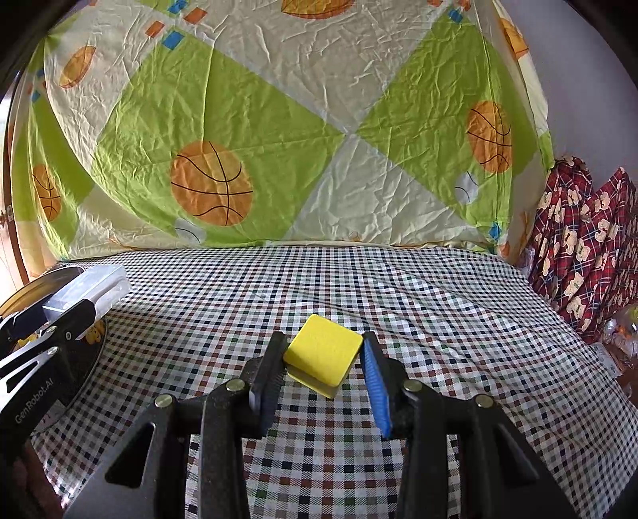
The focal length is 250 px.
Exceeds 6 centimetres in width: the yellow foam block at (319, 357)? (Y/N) N
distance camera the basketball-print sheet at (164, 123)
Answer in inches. Looks like 11.8 inches.
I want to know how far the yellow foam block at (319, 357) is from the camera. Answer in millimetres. Roughly 105 millimetres from the viewpoint.
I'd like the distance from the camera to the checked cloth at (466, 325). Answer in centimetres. 26.0 centimetres from the camera.
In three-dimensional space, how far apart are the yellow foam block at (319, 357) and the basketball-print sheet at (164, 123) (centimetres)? About 44.8 centimetres.
